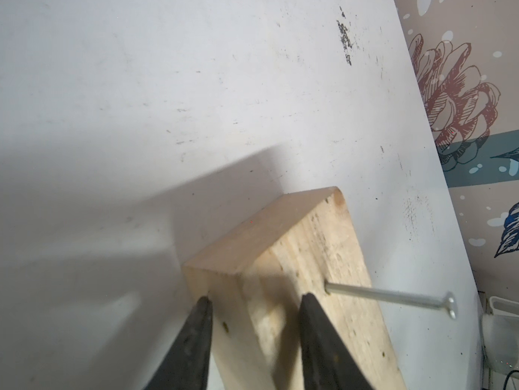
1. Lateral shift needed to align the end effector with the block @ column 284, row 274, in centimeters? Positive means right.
1.1
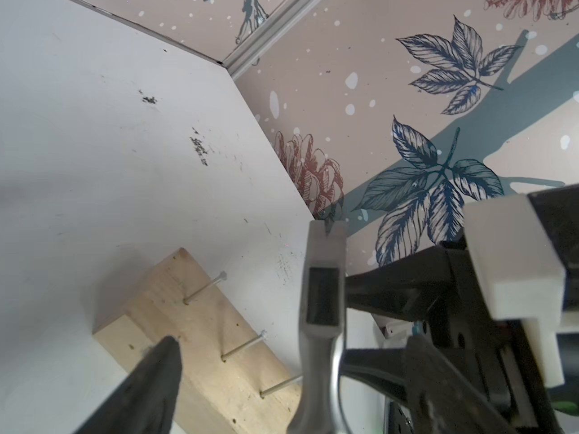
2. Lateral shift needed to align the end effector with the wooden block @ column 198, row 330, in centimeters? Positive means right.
-7.2
